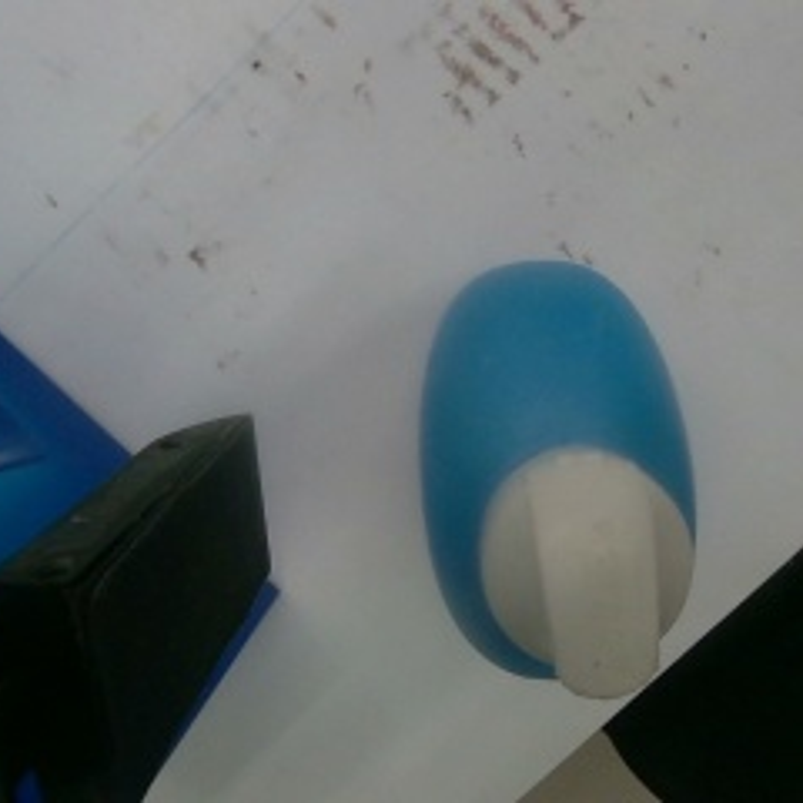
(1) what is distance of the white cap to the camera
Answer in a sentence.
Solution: The depth of the white cap is 0.10 m.
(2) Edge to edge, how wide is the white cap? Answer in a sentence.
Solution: The width of the white cap is 0.03 m.
